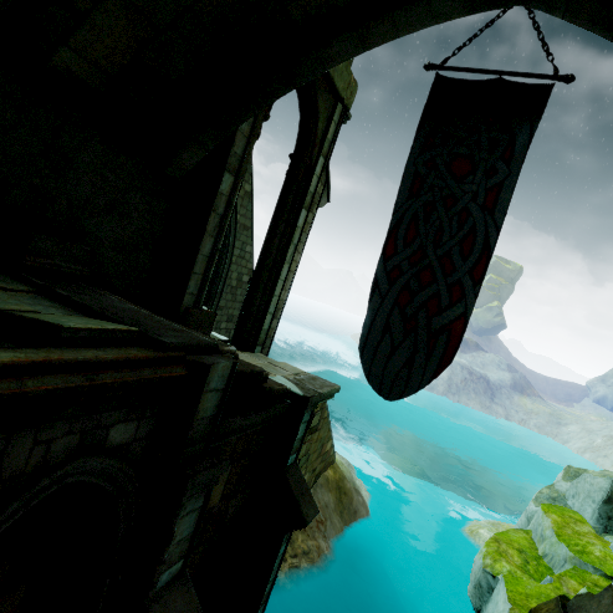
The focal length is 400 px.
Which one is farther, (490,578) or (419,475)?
(419,475)

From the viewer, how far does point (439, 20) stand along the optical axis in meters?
5.65

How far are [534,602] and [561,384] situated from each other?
7577 cm

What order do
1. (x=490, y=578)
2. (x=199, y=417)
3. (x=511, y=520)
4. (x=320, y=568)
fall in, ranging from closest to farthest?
(x=199, y=417) < (x=490, y=578) < (x=320, y=568) < (x=511, y=520)

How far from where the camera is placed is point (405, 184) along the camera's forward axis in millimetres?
5955

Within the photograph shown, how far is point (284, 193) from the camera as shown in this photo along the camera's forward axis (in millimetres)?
10306

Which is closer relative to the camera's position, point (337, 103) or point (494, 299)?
point (337, 103)

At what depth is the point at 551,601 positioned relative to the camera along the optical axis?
7036 mm

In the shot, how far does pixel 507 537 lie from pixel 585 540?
73.1 inches

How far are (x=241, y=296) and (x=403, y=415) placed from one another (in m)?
33.3

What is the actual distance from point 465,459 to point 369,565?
3077 cm

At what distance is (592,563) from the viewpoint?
9.04 m

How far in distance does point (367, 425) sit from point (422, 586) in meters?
30.4

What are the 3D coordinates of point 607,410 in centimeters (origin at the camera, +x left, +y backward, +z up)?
(-4890, -6217, -1699)

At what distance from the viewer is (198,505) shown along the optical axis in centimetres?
460

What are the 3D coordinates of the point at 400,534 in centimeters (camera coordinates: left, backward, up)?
(-360, -1472, -866)

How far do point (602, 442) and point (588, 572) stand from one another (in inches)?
1582

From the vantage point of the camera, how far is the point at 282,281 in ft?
36.2

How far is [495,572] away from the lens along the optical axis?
889cm

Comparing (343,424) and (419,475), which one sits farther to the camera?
(343,424)

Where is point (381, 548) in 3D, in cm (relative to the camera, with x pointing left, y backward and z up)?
(-259, -1339, -839)

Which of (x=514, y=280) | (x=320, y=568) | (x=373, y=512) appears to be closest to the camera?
(x=320, y=568)

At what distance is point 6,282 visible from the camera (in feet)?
14.5
